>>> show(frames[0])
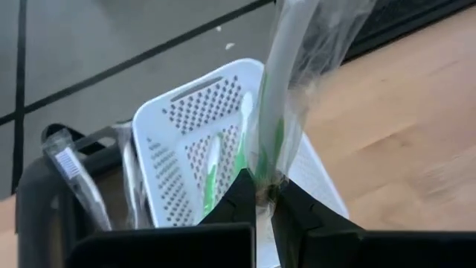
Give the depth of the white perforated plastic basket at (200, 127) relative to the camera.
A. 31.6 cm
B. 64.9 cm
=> A.
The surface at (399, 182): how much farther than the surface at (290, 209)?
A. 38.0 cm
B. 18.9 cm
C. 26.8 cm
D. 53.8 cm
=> B.
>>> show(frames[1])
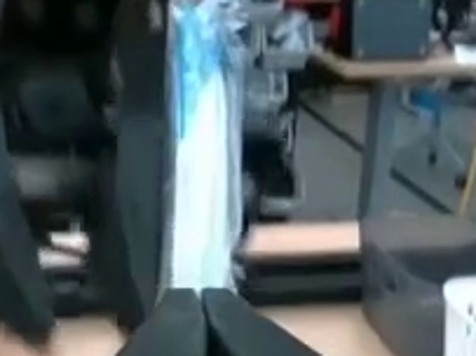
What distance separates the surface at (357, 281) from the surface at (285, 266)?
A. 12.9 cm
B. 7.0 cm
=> B.
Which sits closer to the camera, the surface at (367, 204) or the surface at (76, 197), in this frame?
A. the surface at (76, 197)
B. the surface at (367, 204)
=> A.
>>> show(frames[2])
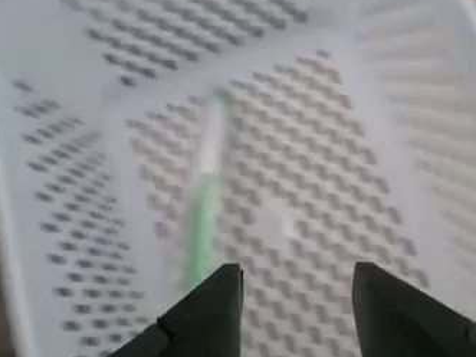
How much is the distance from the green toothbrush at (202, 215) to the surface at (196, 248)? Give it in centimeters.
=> 1.5 cm
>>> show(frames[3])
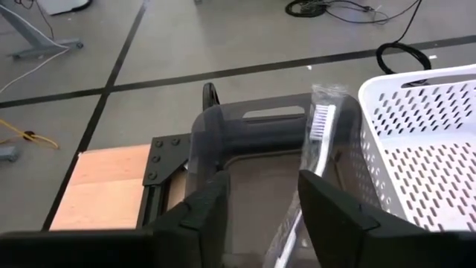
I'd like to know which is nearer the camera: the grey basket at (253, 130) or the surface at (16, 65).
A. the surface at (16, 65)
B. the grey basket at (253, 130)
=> B.
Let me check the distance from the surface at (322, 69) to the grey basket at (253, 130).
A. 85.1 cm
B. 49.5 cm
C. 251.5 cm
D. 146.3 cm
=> D.
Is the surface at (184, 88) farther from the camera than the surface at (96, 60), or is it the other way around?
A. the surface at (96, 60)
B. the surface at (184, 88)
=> A.
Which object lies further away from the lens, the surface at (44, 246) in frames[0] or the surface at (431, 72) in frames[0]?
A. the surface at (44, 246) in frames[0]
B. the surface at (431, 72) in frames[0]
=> B.
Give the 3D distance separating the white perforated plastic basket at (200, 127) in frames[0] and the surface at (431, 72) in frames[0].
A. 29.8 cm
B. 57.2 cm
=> A.
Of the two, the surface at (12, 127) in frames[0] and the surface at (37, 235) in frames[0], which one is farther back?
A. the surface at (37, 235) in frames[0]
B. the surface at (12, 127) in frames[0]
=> B.
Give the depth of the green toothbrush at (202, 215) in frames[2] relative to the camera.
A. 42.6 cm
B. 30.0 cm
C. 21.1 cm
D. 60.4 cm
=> C.
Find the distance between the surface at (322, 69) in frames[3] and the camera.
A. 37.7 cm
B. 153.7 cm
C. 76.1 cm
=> B.
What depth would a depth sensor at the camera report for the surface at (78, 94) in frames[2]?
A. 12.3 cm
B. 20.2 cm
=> B.
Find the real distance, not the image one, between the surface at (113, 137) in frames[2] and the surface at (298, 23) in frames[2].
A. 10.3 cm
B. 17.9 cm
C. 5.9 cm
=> A.
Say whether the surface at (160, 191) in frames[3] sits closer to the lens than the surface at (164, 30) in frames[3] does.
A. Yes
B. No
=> A.
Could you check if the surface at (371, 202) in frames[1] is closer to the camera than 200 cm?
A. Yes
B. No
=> B.
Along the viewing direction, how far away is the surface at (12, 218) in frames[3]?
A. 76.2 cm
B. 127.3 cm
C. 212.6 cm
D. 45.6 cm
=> B.
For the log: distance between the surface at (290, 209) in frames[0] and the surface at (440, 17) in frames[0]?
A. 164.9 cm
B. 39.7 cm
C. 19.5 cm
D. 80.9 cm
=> B.
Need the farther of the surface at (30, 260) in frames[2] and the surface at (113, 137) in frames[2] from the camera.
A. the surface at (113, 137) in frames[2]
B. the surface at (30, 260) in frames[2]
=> A.
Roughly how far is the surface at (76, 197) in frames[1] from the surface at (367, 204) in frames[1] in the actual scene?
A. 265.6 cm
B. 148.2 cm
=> A.
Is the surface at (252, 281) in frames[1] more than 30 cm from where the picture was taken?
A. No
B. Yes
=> B.
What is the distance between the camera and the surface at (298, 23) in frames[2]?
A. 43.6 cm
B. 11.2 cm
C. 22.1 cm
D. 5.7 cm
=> C.
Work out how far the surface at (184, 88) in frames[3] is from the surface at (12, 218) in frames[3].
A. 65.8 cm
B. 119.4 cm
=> B.
